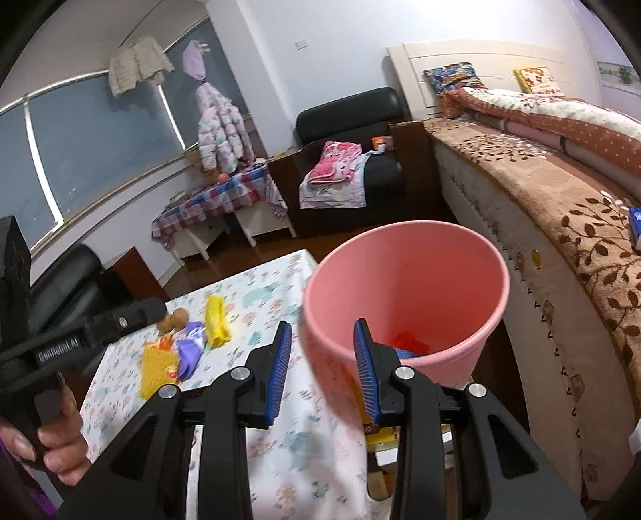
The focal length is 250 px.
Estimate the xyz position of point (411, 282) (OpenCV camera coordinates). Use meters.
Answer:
(0.136, 0.028, 0.356)

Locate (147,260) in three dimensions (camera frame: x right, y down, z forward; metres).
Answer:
(-1.505, -0.031, 1.748)

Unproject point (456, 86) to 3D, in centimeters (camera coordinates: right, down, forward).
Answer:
(87.4, -115.4, 110.9)

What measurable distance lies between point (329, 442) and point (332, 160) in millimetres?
1354

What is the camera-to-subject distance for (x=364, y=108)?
145.8 cm

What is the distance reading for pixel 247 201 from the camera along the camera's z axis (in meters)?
1.521

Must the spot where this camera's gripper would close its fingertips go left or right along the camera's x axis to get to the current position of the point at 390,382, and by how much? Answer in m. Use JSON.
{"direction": "right", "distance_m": 0.022}

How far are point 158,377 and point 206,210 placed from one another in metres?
1.611

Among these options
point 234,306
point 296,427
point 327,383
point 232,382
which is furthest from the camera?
point 234,306

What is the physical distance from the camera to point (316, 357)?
9.91 inches

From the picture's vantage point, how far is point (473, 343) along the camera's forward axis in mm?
154

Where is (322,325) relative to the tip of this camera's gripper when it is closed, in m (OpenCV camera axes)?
(0.000, 0.030, 0.129)

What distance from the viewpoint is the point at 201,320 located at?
1.211 ft

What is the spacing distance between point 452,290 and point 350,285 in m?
0.146

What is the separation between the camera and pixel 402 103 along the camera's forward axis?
4.718 ft

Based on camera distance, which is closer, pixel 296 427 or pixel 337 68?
pixel 296 427

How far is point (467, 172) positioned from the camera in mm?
680

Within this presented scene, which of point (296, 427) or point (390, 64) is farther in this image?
point (390, 64)

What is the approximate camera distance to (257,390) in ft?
0.240

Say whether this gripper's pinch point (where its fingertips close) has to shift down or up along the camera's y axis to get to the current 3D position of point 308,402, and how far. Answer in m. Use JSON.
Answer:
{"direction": "down", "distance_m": 0.088}

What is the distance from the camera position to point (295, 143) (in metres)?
1.825

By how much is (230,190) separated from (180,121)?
145.1 cm

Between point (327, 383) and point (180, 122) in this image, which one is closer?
point (327, 383)

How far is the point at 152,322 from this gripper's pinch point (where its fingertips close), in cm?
11.7

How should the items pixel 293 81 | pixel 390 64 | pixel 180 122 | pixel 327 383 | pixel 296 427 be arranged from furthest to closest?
pixel 180 122
pixel 293 81
pixel 390 64
pixel 327 383
pixel 296 427

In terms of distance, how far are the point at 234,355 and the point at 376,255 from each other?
0.234 m

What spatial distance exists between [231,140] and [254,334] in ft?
5.732
